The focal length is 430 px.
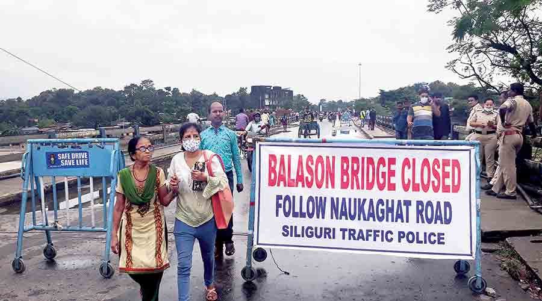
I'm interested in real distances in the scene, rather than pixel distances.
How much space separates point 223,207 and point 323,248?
1.25 metres

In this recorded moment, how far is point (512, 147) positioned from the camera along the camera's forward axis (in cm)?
729

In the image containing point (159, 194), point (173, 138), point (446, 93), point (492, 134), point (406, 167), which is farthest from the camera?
point (446, 93)

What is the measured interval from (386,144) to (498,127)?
14.2 ft

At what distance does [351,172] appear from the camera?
4.40 m

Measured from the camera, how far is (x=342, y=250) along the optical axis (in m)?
4.34

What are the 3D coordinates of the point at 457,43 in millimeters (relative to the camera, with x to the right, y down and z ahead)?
(6015, -3469, 13875)

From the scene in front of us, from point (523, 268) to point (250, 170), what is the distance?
9166 millimetres

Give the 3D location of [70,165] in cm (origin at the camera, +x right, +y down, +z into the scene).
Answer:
(-241, 18, 518)

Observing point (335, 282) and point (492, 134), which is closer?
point (335, 282)

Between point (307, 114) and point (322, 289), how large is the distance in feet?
59.7

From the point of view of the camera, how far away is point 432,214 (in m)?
4.26

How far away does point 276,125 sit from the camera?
47.6 meters

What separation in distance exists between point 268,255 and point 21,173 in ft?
10.4

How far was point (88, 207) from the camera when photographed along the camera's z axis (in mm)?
8672

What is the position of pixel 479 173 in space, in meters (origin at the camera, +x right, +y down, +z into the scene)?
(2.05, 0.22, 4.22)

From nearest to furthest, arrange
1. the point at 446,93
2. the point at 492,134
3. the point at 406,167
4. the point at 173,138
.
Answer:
the point at 406,167
the point at 492,134
the point at 173,138
the point at 446,93

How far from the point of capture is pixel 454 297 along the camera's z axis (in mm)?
4148

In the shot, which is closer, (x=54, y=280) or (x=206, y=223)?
(x=206, y=223)

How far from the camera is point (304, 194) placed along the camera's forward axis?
176 inches

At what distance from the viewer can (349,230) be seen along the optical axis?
4359mm

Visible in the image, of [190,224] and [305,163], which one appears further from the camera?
[305,163]

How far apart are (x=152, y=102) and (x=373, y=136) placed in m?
32.0
